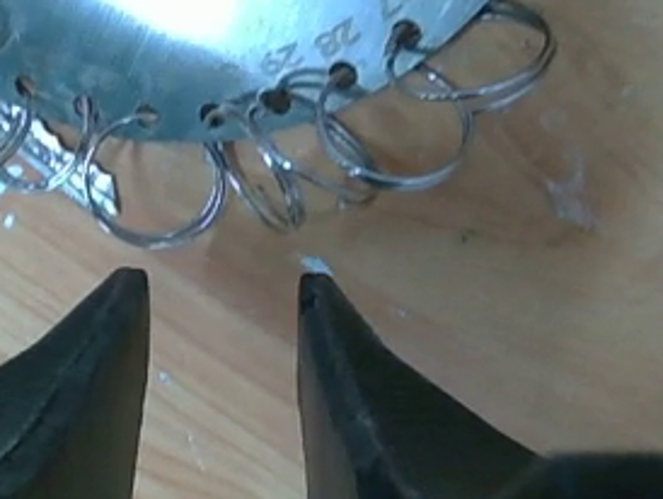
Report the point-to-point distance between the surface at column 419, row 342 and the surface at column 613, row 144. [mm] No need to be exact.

46 millimetres

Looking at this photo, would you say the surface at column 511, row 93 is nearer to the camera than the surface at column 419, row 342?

yep

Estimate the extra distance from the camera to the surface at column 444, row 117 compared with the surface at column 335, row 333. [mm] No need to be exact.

28 millimetres

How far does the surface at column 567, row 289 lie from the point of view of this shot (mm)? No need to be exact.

150 millimetres

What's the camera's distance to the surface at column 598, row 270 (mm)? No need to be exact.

148 millimetres

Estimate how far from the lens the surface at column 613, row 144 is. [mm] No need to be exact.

139 millimetres

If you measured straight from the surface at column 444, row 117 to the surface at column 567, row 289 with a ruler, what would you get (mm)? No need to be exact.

33 millimetres

